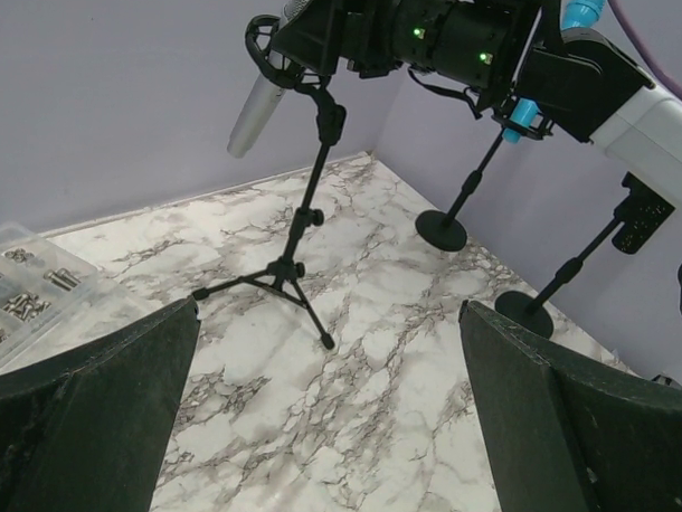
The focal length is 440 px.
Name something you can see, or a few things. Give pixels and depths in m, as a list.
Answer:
- stand (303, 223): 0.533 m

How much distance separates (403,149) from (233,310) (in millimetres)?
599

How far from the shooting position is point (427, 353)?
25.45 inches

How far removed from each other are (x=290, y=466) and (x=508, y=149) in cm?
69.0

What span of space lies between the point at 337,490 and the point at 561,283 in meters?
0.480

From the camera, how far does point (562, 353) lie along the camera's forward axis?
95 millimetres

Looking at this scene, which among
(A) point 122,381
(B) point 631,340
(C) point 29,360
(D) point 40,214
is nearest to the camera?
(A) point 122,381

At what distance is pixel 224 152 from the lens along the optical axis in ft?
2.364

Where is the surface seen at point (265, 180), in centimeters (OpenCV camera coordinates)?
(-14.1, -14.1, 82.2)

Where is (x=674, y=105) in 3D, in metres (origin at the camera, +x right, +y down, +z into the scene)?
(0.237, -0.107, 0.305)

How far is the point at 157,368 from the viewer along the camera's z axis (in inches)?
4.69

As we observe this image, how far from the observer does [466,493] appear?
1.678 ft

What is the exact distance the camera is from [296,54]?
0.400 m

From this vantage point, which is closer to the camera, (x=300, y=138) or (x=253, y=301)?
(x=253, y=301)

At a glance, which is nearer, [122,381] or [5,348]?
[122,381]

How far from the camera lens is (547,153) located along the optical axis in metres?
0.800

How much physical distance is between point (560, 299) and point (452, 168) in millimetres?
348

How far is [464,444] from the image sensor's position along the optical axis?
0.558 m
